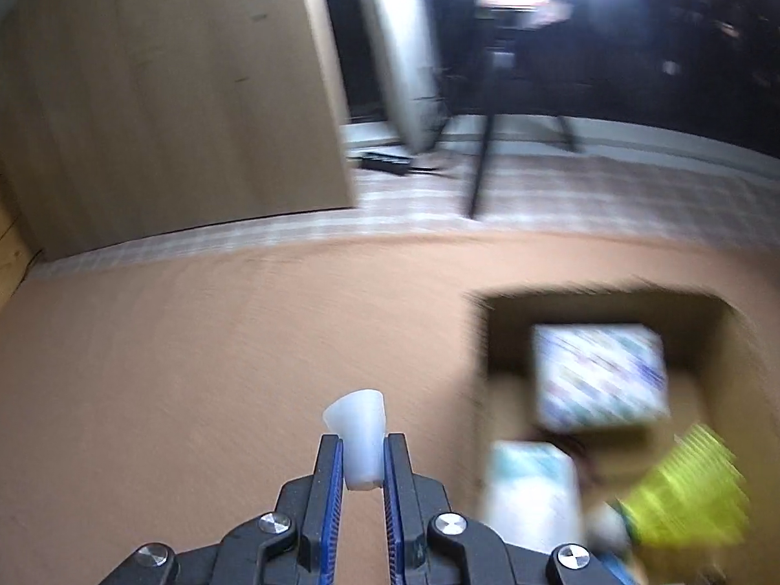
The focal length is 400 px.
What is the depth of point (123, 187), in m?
0.376
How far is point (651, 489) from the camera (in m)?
0.135
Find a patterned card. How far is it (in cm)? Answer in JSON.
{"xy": [599, 377], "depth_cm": 16.6}
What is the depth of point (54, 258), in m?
0.479
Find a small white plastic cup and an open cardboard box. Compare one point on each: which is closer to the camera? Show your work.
Small white plastic cup: at (359, 435), depth ≈ 12.0 cm
Open cardboard box: at (606, 309), depth ≈ 17.7 cm
Compare the depths: 12.0 < 17.7
Closer to the camera: small white plastic cup
